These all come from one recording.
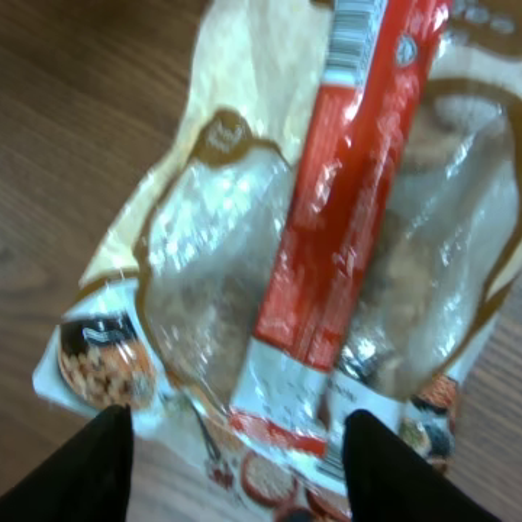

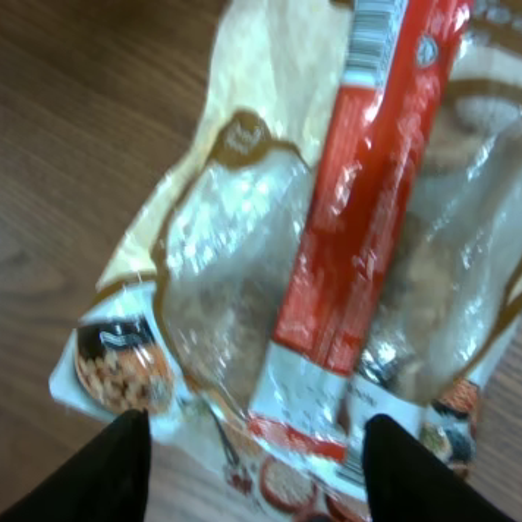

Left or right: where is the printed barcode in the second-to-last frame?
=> Right
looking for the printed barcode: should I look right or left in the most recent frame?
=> Right
